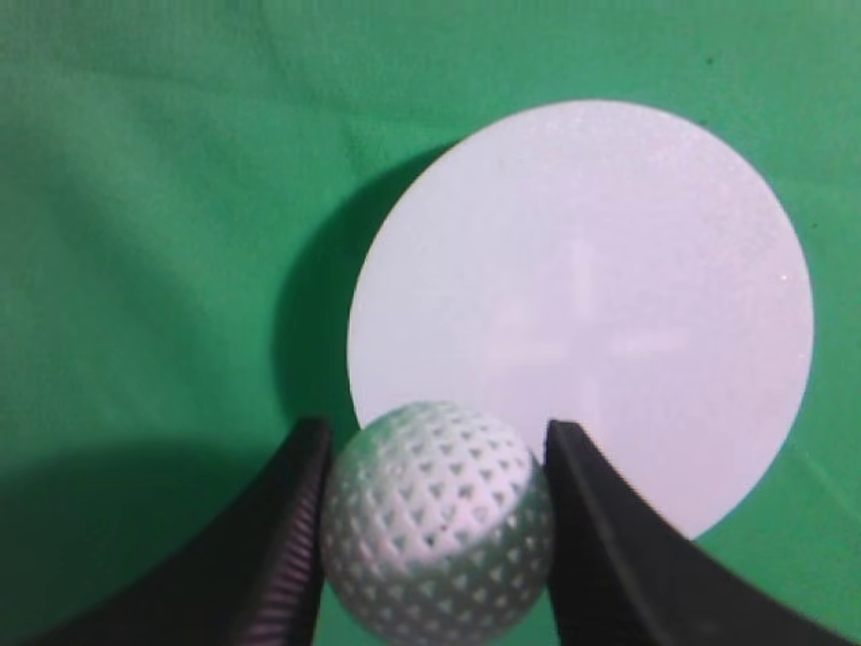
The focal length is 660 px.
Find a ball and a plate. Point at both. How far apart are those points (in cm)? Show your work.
Ball: at (437, 517), depth ≈ 9.2 cm
Plate: at (606, 298), depth ≈ 16.7 cm
Difference in the image plane ≈ 5.3 cm
Depth difference = 16.7 − 9.2 = 7.5 cm
Straight-line distance = √(difference in the image plane² + depth difference²) = √(5.3² + 7.5²) = 9.2 cm
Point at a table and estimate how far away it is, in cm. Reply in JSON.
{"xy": [150, 242], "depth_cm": 17.9}
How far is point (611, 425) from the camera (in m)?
0.170
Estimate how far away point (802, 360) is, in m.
0.169
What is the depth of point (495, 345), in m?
0.167
